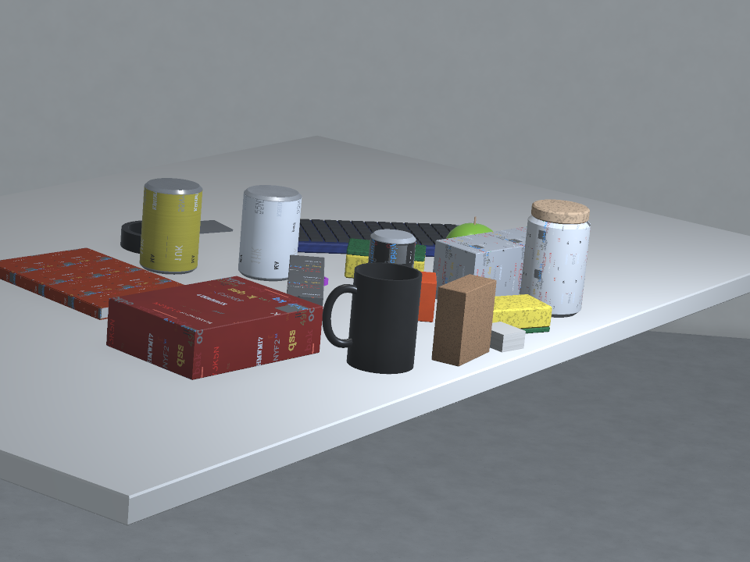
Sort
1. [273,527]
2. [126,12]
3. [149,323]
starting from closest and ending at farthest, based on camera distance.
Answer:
[149,323], [273,527], [126,12]

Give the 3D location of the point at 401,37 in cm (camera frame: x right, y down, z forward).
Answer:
(7.0, -63.0, 598.9)

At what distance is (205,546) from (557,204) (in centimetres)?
176.6

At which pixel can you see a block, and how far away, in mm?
(506,337), 2731 mm

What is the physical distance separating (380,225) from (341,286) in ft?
2.06

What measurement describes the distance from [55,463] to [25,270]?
0.64 metres

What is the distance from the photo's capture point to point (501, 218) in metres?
3.39

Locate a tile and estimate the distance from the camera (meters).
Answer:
(213, 227), 3.181 meters

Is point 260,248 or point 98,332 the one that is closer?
point 98,332

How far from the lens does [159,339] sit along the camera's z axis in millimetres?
2558

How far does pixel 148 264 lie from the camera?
2941mm

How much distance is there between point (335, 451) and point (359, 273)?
2491 mm

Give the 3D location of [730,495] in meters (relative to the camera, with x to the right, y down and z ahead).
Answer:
(0.768, 0.463, 5.008)

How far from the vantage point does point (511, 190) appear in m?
3.58

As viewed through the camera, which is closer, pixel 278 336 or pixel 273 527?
pixel 278 336

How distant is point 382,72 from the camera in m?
6.01

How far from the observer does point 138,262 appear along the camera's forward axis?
298.2 cm

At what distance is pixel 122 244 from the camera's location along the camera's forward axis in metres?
3.05

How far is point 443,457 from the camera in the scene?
16.691 feet
